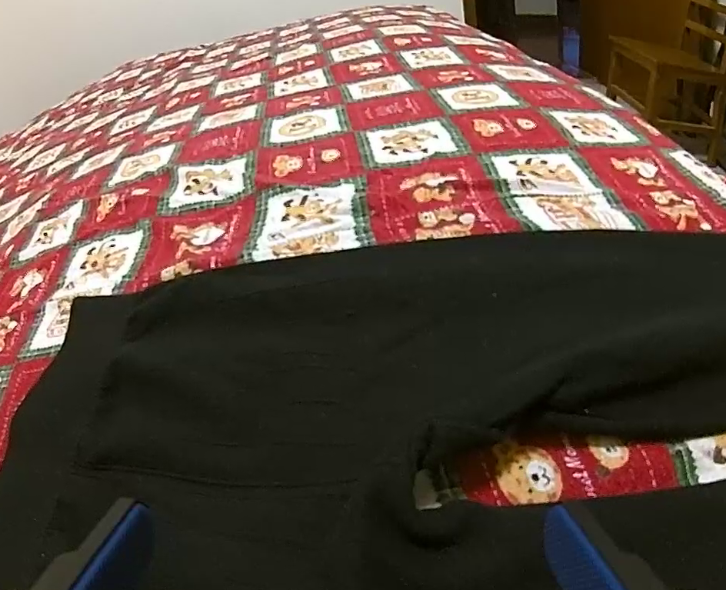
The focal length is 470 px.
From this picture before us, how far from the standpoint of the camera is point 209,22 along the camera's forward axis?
1.723 m

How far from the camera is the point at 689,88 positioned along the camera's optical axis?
149.4 centimetres

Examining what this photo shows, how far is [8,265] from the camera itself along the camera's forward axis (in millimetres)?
404

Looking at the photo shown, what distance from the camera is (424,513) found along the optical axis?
0.503ft

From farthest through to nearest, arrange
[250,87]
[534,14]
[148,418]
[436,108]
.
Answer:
[534,14]
[250,87]
[436,108]
[148,418]

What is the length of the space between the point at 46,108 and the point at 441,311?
2.183 meters

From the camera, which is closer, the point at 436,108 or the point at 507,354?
the point at 507,354

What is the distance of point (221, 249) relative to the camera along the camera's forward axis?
339 millimetres

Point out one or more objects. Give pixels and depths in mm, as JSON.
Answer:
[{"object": "red patchwork quilt", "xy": [361, 153], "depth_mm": 412}, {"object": "black pants", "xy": [322, 384], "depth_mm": 224}]

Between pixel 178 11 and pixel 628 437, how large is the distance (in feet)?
7.046

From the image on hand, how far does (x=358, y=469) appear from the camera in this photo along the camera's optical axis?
0.185 m

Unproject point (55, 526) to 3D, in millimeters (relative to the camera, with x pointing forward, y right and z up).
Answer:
(174, -152, -108)

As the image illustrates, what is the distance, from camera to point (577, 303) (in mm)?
239

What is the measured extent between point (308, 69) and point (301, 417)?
2.012 feet

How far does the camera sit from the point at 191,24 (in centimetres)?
169.8

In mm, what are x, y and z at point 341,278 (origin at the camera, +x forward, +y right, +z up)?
(278, -12, 10)

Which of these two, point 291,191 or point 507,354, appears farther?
point 291,191

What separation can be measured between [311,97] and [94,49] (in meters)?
1.710
